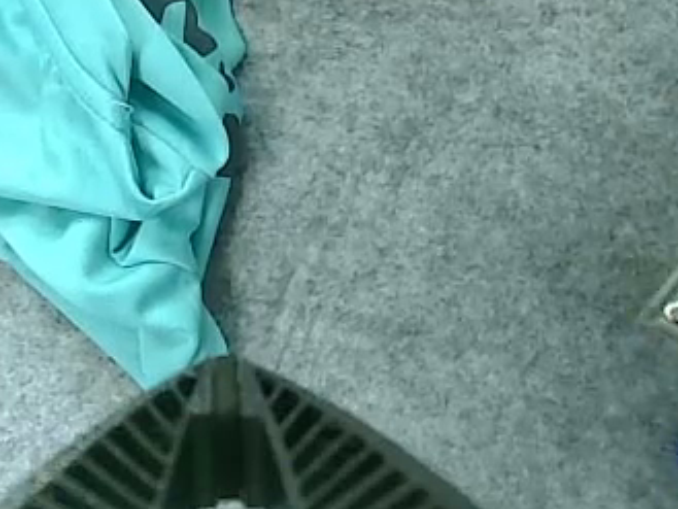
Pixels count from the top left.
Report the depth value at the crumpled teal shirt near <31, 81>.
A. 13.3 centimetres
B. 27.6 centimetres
B
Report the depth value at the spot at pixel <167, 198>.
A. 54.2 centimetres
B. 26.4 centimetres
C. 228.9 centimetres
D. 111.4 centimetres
B
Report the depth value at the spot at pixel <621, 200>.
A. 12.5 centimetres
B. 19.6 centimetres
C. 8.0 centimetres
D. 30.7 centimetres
D
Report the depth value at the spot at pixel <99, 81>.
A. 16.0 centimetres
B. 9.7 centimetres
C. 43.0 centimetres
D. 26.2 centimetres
D
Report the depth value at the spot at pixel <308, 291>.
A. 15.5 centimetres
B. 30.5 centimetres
B
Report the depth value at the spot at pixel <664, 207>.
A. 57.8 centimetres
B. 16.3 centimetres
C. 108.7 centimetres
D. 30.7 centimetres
D
